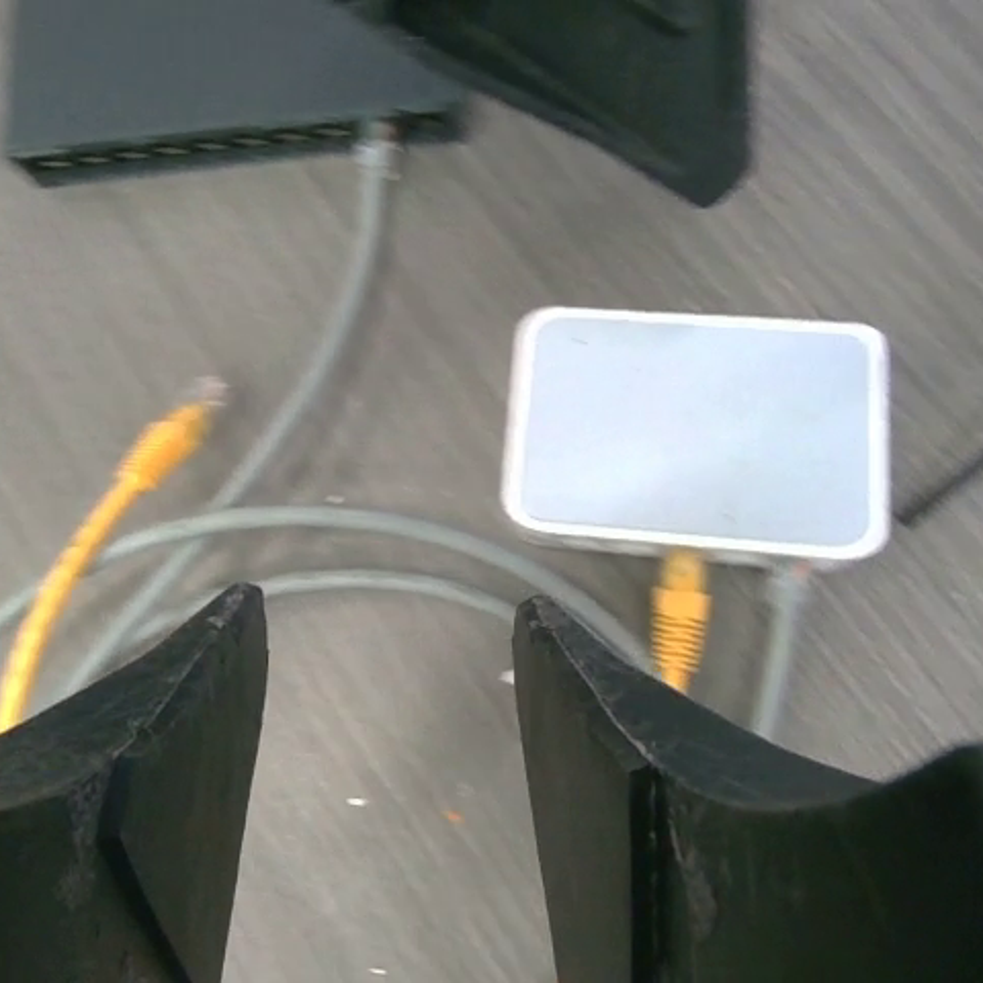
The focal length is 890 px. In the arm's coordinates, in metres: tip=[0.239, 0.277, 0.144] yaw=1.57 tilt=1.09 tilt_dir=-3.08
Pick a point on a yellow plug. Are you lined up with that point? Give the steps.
Yellow plug: pixel (685, 578)
Where the gripper would land, going straight down: (445, 649)
Offset right in the picture: about 0.070 m
Offset up in the picture: about 0.018 m
Picture right, in the arm's axes = (cos(yaw), sin(yaw)) = (cos(1.57), sin(1.57)) = (0.001, 1.000)
Picture up, in the arm's axes = (-sin(yaw), cos(yaw)) = (-1.000, 0.001)
Move = offset right * picture right + offset up * picture up = 0.070 * (0.001, 1.000) + 0.018 * (-1.000, 0.001) = (-0.018, 0.070) m
New position = tip + move = (0.239, 0.277) + (-0.018, 0.070) = (0.221, 0.347) m
Distance to move = sqrt((-0.018)^2 + 0.070^2) = 0.072 m
Lined up (within 0.02 m)? 0.072 >= 0.02, so no
